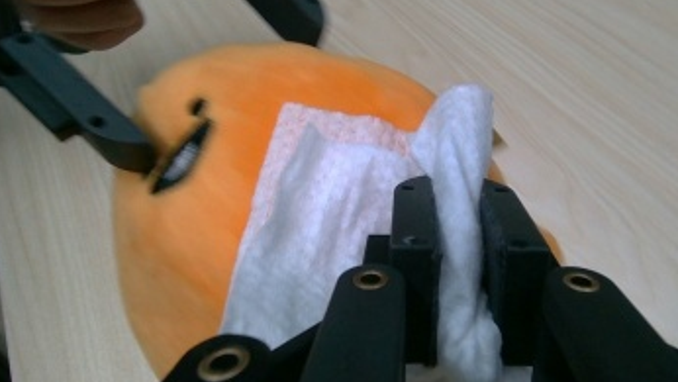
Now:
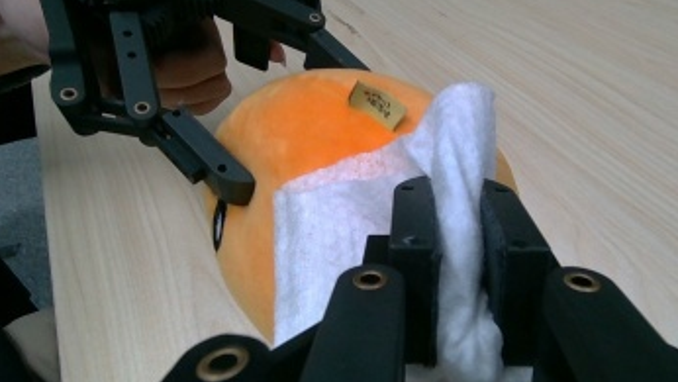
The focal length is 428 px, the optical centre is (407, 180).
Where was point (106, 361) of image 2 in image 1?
[50, 332]
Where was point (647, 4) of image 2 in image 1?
out of view
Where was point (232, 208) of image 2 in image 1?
moved
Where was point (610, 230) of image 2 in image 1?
[604, 187]
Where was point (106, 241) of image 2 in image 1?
[49, 199]
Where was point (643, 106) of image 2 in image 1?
[643, 55]
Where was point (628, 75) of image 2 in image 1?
[627, 20]
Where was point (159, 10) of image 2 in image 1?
out of view
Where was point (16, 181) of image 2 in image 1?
out of view
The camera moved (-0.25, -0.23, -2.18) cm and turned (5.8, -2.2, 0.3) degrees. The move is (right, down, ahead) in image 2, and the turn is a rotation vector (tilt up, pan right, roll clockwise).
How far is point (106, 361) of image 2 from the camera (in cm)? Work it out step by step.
In image 1: (50, 332)
Lens distortion: small
With the camera's turn undone = (50, 332) rotated by (-5.8, 2.2, -0.3) degrees = (64, 379)
Parallax in x = 64 − 106 = -42 px
Pixels from centre = 64 − 407 = -343 px
Depth = (focal length × move right − pixels from centre × move ahead) / parallax = (428 × (-0.25) − (-343) × (-2.18)) / (-42) = (-107 − 747.74) / (-42) = -854.74 / (-42) = 20.4 cm
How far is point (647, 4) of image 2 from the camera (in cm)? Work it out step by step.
In image 1: out of view, so can't triangulate
Depth ≈ 38.8 cm
